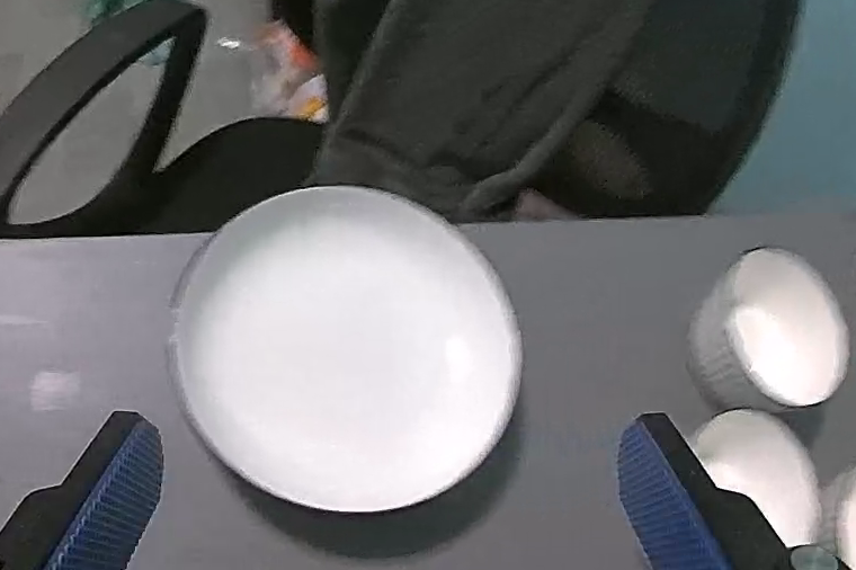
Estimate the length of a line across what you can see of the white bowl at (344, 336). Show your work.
Real span: about 17.2 cm
Edges: (169, 349), (519, 349)
Span in pixels = 519 - 169 = 350 px
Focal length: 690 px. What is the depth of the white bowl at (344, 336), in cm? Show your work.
Depth = focal length * real span / span in pixels = 690 * 17.2 / 350 = 33.9 cm
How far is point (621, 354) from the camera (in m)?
0.411
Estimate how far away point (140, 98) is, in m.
1.215
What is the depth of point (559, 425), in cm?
38.0
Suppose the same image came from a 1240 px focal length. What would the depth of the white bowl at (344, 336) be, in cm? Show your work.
Depth = focal length * real span / span in pixels = 1240 * 17.2 / 350 = 60.9 cm
